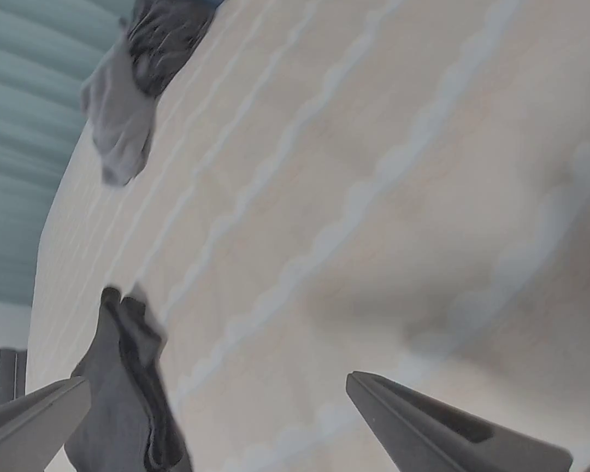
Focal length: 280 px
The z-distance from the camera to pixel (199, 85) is 314 millimetres.
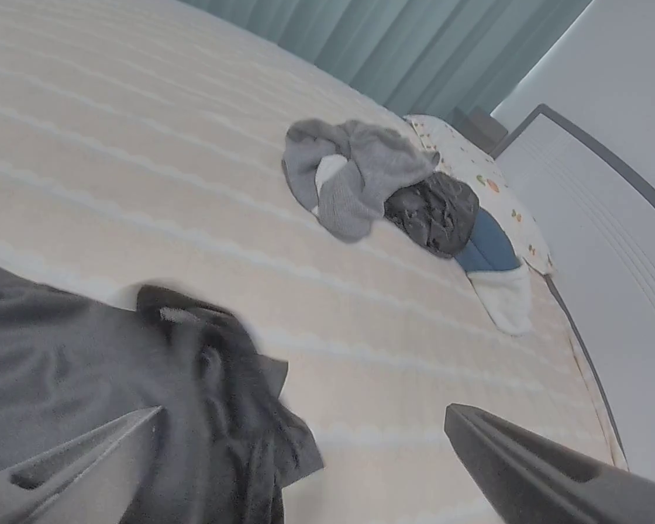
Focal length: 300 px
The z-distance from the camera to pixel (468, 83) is 1387 millimetres.
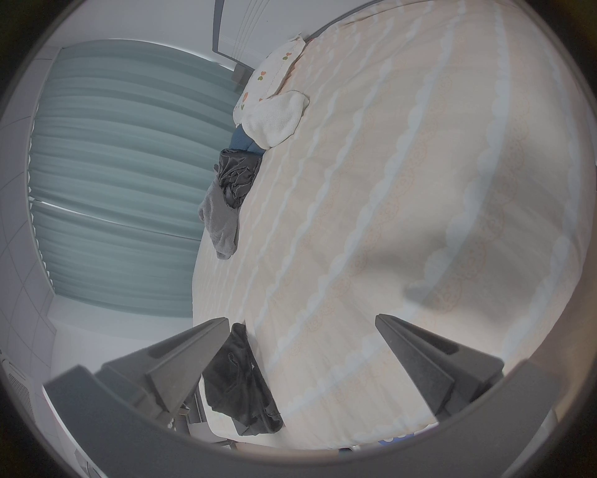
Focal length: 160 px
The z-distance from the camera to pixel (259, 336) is 261 millimetres.
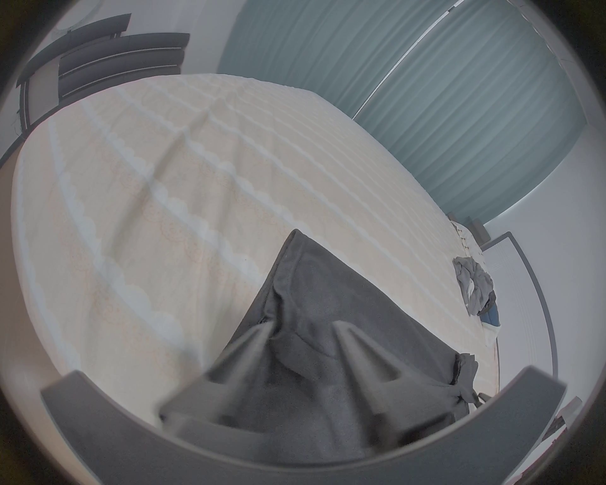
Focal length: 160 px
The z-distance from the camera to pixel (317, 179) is 252 millimetres.
